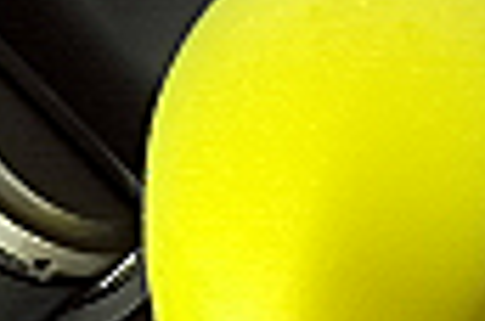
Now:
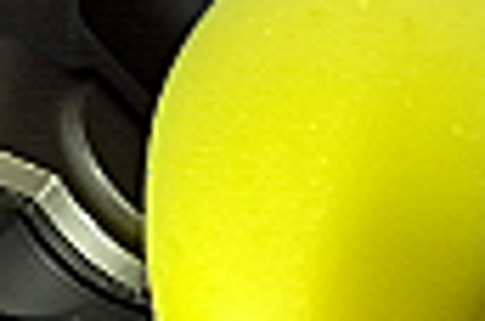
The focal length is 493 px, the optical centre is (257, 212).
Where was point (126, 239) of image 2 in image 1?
[20, 216]
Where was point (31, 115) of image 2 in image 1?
out of view
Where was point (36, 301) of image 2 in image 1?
out of view
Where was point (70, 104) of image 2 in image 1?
out of view
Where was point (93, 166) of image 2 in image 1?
out of view
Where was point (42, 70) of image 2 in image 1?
out of view
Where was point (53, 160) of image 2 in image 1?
out of view
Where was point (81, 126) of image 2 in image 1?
out of view
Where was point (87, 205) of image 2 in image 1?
out of view
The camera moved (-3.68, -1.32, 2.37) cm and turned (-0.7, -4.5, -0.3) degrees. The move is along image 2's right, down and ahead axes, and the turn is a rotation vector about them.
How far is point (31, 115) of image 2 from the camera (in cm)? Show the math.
Match in image 1: out of view, so can't triangulate
Estimated depth ≈ 20.5 cm
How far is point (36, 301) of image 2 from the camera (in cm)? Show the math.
Match in image 1: out of view, so can't triangulate
Estimated depth ≈ 22.4 cm
